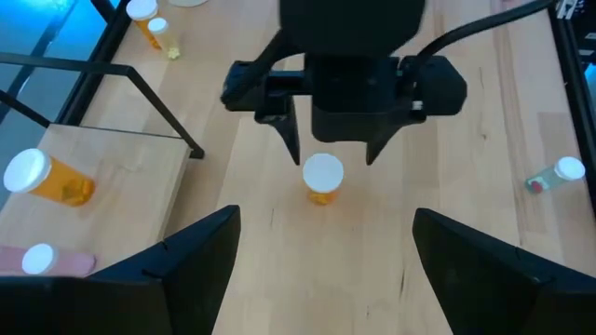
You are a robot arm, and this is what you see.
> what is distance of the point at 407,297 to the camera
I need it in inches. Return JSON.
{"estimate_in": 13.5}
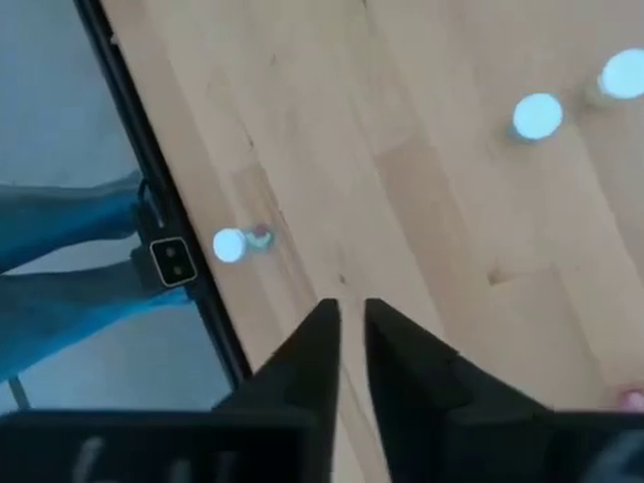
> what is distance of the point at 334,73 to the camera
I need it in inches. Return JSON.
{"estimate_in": 13.9}
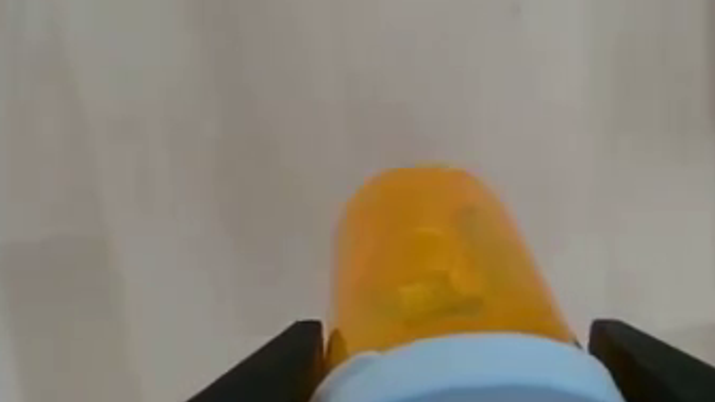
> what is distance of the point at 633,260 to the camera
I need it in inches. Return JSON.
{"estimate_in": 10.5}
